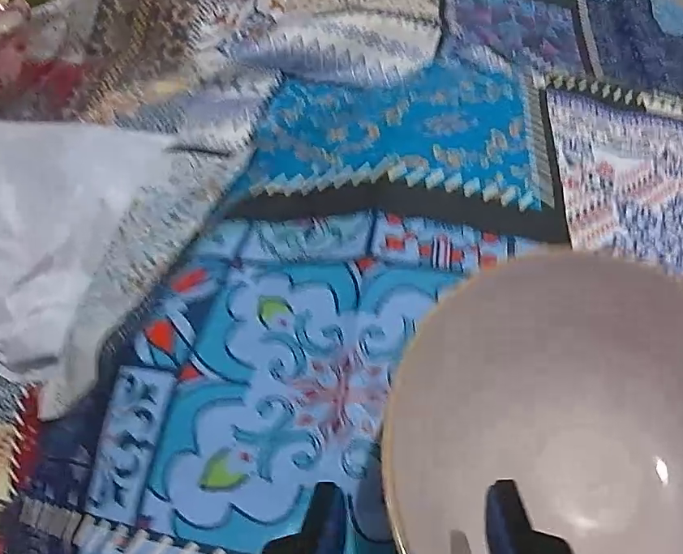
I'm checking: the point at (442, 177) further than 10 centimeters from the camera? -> yes
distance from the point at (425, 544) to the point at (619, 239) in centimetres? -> around 21.1 centimeters
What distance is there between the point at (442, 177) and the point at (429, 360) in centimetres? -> around 15.1 centimeters
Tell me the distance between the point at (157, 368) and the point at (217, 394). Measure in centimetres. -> around 3.2 centimeters
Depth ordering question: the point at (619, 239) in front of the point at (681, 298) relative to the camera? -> no
